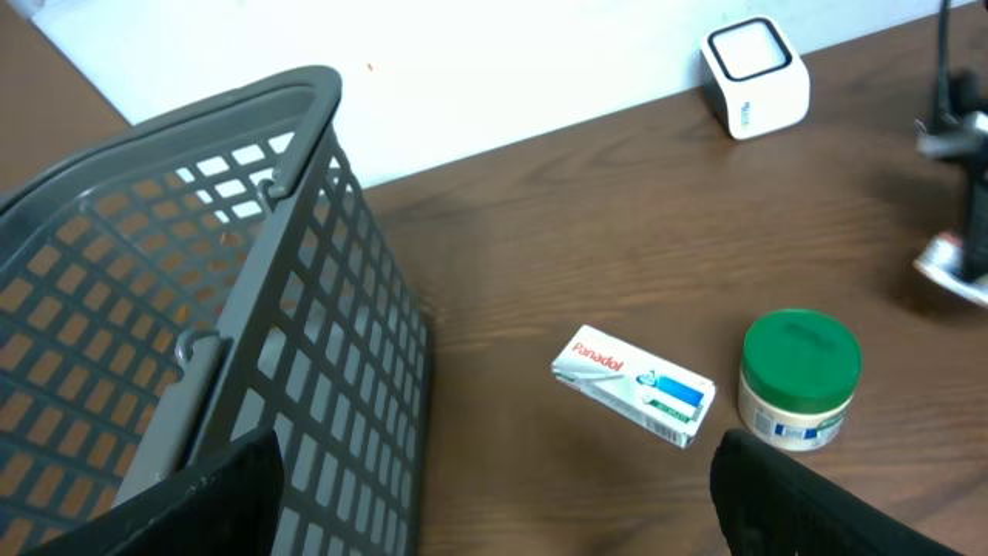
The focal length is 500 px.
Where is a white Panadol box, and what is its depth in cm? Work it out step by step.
Position in the image: (629, 379)
Endpoints: (565, 349), (702, 417)
Size in pixels = √((702 - 565)² + (417 - 349)²) = 153 px
Real size ≈ 11.9 cm
Distance from the camera = focal length × real size / size in pixels = 500 × 11.9 / 153 = 38.9 cm
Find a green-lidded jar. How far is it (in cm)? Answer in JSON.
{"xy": [800, 362], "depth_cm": 30.7}
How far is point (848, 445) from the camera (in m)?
0.345
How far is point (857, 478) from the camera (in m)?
0.331
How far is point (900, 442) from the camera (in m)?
0.337
